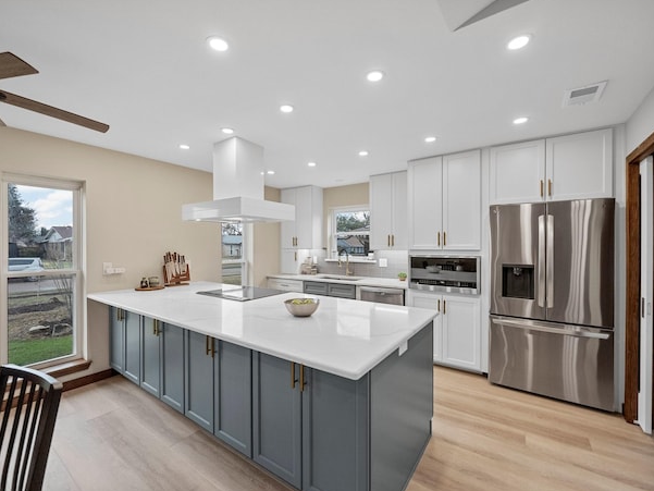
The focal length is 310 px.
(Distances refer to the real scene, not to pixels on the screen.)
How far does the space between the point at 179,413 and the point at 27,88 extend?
2.60m

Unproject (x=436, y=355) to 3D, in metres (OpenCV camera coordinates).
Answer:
(1.27, 1.26, 3.55)

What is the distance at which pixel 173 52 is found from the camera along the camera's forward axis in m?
1.65

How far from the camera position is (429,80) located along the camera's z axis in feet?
6.27

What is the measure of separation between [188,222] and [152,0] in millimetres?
2996

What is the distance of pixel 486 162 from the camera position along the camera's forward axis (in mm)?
3232

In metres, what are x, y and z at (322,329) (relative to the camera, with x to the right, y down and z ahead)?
(-0.03, 0.52, 1.92)

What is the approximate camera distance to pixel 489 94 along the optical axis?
6.85 feet

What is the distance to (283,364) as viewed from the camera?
5.58 ft

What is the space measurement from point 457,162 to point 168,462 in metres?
3.67

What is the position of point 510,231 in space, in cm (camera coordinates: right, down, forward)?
(180, -14, 300)

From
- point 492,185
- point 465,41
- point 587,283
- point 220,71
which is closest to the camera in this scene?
point 465,41

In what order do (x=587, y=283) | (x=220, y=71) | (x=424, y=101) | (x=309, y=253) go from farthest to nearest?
(x=309, y=253) > (x=587, y=283) > (x=424, y=101) > (x=220, y=71)

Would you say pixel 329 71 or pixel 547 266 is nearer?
pixel 329 71

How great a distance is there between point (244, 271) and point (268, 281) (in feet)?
1.50

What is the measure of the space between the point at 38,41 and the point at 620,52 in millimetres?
3019

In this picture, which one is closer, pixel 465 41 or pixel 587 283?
pixel 465 41

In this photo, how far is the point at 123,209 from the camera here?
11.2 feet

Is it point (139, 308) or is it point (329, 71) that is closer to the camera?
point (329, 71)

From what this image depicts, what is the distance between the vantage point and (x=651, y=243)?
2.29 m

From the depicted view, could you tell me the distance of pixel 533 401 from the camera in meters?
2.83

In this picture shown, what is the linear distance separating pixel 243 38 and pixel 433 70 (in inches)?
42.3

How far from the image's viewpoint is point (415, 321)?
2.06m
